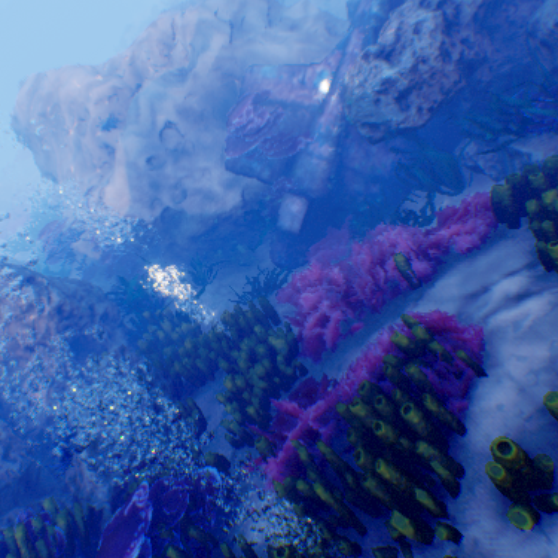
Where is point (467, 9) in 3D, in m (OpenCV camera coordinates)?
(3.01, -4.41, 8.05)

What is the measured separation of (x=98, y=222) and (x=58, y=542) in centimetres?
976

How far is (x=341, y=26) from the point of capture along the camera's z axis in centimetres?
1363

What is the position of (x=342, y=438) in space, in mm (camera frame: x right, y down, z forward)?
(662, 1757, 5558)

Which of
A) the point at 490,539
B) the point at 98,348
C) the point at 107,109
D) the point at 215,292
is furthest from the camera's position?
the point at 107,109

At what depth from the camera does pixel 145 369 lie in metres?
8.00

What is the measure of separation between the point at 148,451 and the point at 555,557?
4.71 meters

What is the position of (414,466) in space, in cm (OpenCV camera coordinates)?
(115, 164, 452)

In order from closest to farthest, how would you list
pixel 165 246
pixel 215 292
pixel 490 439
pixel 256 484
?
pixel 490 439 < pixel 256 484 < pixel 215 292 < pixel 165 246

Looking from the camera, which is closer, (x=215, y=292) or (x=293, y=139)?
(x=293, y=139)

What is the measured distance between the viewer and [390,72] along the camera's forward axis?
25.6 ft

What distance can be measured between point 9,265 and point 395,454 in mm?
8842

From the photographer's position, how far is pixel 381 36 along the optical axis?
8.50 metres

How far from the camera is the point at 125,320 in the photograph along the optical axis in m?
12.0

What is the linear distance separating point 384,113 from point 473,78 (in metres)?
1.69

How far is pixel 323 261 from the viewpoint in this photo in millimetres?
9100

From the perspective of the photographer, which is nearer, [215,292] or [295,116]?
[295,116]

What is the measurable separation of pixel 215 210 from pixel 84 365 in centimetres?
492

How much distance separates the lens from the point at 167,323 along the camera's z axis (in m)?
9.80

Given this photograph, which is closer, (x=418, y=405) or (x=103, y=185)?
(x=418, y=405)

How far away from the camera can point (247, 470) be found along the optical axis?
18.8ft

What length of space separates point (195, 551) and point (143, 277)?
22.5 feet

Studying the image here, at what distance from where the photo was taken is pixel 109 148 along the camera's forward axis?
14.6 metres
